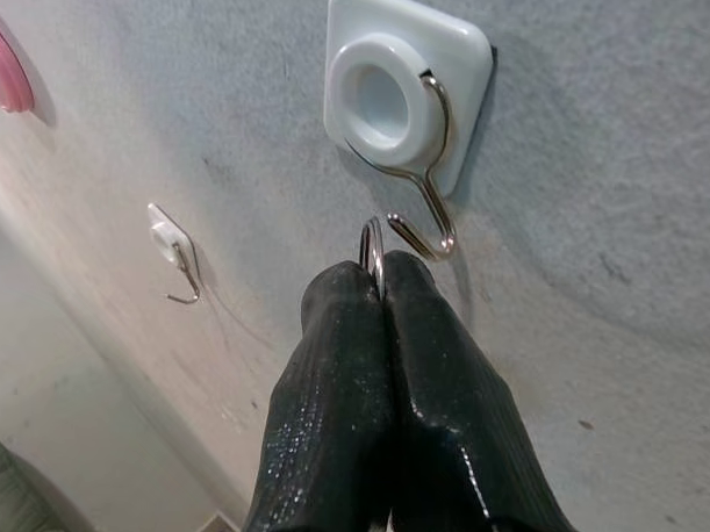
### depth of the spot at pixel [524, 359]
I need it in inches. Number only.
5.5

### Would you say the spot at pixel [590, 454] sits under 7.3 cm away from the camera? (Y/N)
N

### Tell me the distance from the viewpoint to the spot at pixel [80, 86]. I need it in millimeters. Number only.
276

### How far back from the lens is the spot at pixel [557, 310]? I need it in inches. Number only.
4.8

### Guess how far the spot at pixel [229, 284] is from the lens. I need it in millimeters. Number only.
282

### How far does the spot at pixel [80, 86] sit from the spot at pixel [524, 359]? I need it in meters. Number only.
0.289

